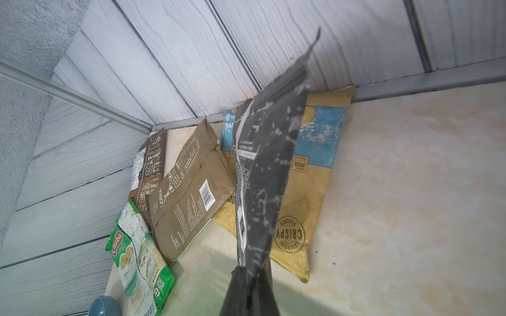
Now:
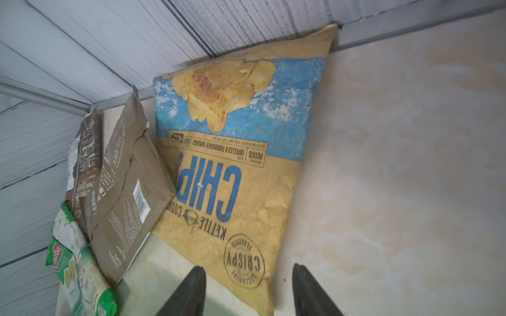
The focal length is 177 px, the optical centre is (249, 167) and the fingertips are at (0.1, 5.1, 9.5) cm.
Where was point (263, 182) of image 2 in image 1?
[305, 181]
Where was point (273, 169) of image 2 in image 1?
[312, 173]
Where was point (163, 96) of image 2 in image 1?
[231, 123]
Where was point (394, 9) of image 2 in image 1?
[392, 79]
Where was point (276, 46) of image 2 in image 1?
[315, 97]
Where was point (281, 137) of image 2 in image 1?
[318, 153]
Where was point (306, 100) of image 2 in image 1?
[336, 132]
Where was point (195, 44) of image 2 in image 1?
[255, 90]
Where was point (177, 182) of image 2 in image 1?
[237, 182]
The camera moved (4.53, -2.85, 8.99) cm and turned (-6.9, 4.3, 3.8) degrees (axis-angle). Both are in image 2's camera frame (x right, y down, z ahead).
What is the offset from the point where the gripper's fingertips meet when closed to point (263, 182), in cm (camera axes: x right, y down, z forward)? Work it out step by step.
Same point in image 1: (305, 181)
Lens distortion: small
With the camera's turn undone = (305, 181) rotated by (6.9, -4.3, -3.8) degrees = (291, 156)
Disparity in x = 291 - 263 = 28 px
Pixels from centre = 291 - 249 = 42 px
Depth = (focal length * move right - pixels from centre * move ahead) / disparity = (177 * 4.53 - 42 * 8.99) / 28 = (801.81 - 377.58) / 28 = 424.23 / 28 = 15.2 cm
Right of the camera: about 1.2 cm
Down from the camera: about 1.1 cm
From the fingertips = (right, down, depth) - fingertips = (1.2, 1.1, 15.2) - (0.1, 5.1, 9.5) = (1.1, -4.0, 5.7) cm
Would closing now pinch that exact spot? no
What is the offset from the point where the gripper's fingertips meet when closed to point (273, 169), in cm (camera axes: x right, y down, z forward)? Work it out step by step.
Same point in image 1: (312, 173)
Lens distortion: small
With the camera's turn undone = (312, 173) rotated by (6.9, -4.3, -3.8) degrees = (297, 148)
Disparity in x = 297 - 273 = 24 px
Pixels from centre = 297 - 249 = 48 px
Depth = (focal length * move right - pixels from centre * move ahead) / disparity = (177 * 4.53 - 48 * 8.99) / 24 = (801.81 - 431.52) / 24 = 370.29 / 24 = 15.4 cm
Right of the camera = (x - centre x) * depth / focal length = (273 - 249) * 15.4 / 177 = 2.1 cm
Down from the camera = (y - centre y) * depth / focal length = (169 - 167) * 15.4 / 177 = 0.2 cm
From the fingertips = (right, down, depth) - fingertips = (2.1, 0.2, 15.4) - (0.1, 5.1, 9.5) = (2.0, -4.9, 5.9) cm
Would closing now pinch that exact spot? no
